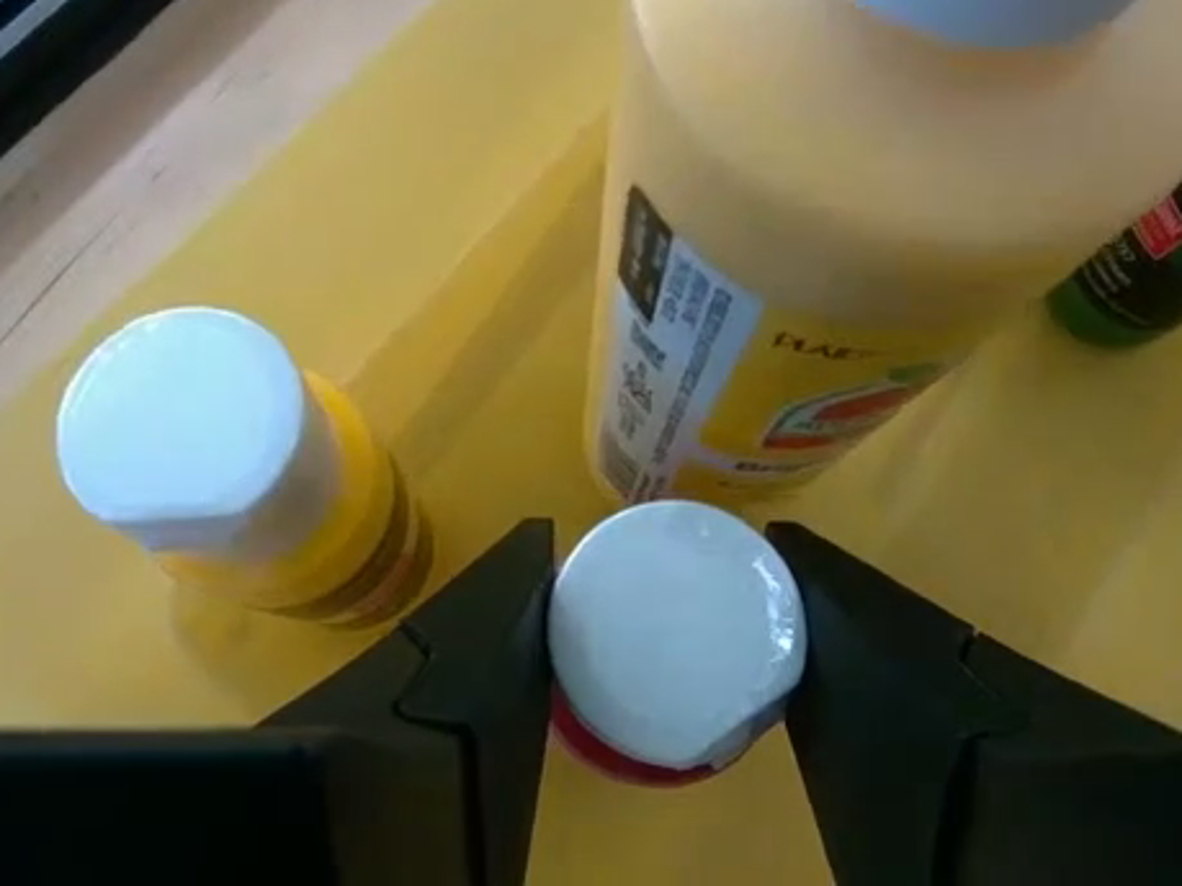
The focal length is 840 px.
Question: Which direction should the white cap at <675, 616> be nudged, right or left, to bring it sideways toward the large yellow bottle at <905, 122> in the picture?
Answer: right

Question: If a pointer landed on the large yellow bottle at <905, 122> when it was meant for the white cap at <675, 616>, which direction would correct it, right or left?
Answer: left

Question: To drag a selection box from the center of the large yellow bottle at <905, 122> to the center of the small yellow bottle at <225, 459> in top-origin pixel coordinates, would the y displacement be positive or negative?
Answer: positive

Question: A helper must lay a rope straight from the camera to one object. Which requires the shortest rope, the small yellow bottle at <225, 459> or the large yellow bottle at <905, 122>?
Answer: the large yellow bottle

Question: Suppose the image is a map with north at the top. Is the white cap at <675, 616> north of the large yellow bottle at <905, 122>?
Answer: no

Question: In 'the large yellow bottle at <905, 122> is ___ the camera than the small yellow bottle at <225, 459>', which phrase, closer to or farther from, would make the sentence wrong?
Answer: farther from

